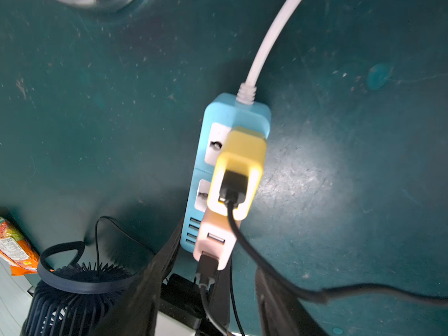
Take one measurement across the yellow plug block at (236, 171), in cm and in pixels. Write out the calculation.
Actual size ≈ 2.6 cm
Opposite edges: (215, 164), (260, 180)
Size in the image = √((260 − 215)² + (180 − 164)²) = 48 px
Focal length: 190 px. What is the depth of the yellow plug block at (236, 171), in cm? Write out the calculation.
Distance = focal length × actual size ÷ size in the image = 190 × 2.6 ÷ 48 = 10.3 cm
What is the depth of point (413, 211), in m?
0.16
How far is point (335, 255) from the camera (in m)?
0.20
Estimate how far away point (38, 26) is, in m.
0.19
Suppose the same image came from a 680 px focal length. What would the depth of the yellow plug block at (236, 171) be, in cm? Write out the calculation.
Distance = focal length × actual size ÷ size in the image = 680 × 2.6 ÷ 48 = 36.8 cm
